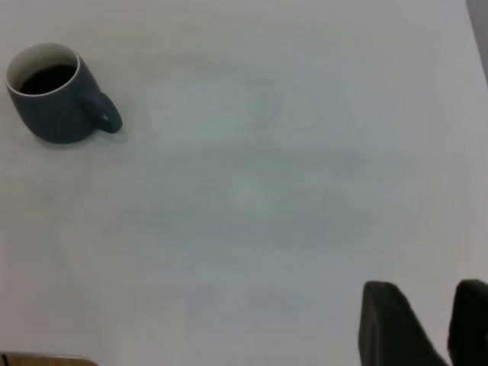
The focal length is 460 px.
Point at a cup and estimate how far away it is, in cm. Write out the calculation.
Position in the image: (56, 103)
Edges: (24, 122), (92, 75)
Apparent span = sqrt((92 - 24)^2 + (122 - 75)^2) = 83 px
Physical span: about 9.6 cm
Depth = focal length * physical span / apparent span = 460 * 9.6 / 83 = 53.2 cm
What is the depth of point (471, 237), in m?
0.515
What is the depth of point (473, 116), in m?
0.597
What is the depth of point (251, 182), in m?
0.541
